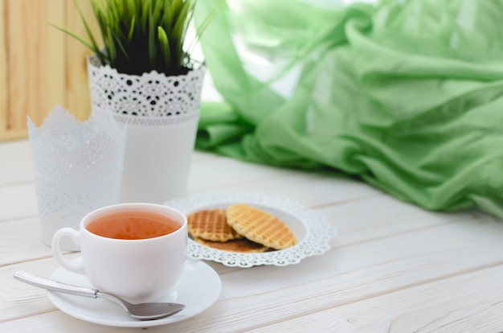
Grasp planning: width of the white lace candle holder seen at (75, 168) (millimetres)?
Looks like 87 mm.

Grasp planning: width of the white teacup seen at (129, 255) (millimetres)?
Looks like 80 mm.

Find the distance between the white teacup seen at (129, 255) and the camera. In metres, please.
Looks like 0.842 m.

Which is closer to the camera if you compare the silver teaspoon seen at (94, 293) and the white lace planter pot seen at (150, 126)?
The silver teaspoon is closer to the camera.

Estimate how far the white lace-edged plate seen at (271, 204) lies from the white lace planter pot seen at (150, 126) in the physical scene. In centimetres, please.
~15.7 cm

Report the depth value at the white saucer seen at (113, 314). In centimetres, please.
85.6 cm, roughly.

